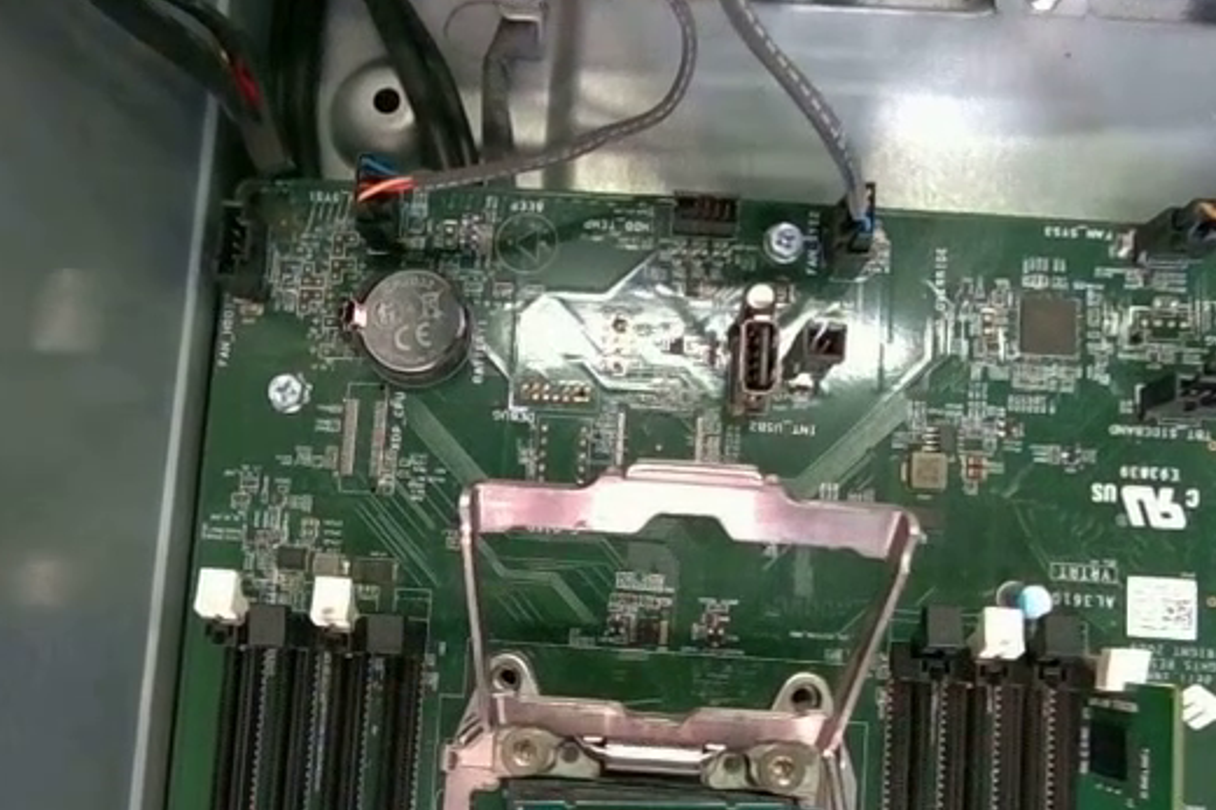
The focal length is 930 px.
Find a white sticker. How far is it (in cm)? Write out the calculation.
Location: (1161, 608)
Edges: (1128, 609), (1198, 609)
Size in the image = 1198 - 1128 = 70 px
True size: about 1.3 cm
Depth = focal length * true size / size in the image = 930 * 1.3 / 70 = 17.3 cm
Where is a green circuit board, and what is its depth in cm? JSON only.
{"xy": [960, 390], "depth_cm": 17.7}
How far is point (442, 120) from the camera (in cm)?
19.6
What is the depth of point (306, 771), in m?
0.17
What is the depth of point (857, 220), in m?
0.16
